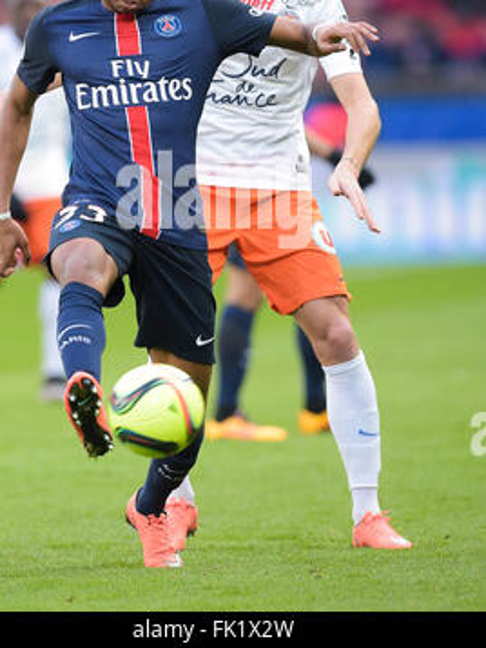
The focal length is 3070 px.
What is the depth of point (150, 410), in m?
8.914
